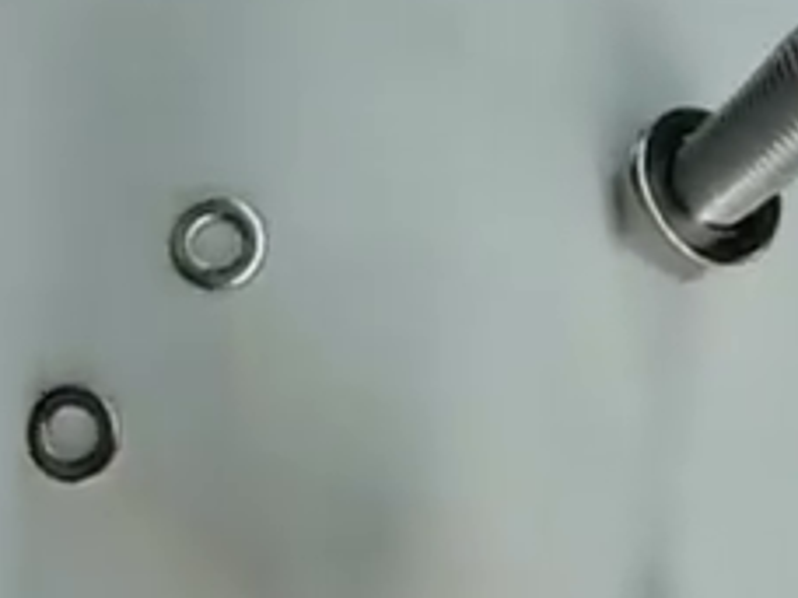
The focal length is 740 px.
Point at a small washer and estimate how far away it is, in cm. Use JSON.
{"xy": [225, 271], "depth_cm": 14.6}
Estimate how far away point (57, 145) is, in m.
0.153
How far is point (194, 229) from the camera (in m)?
0.148
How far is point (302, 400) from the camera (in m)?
0.141
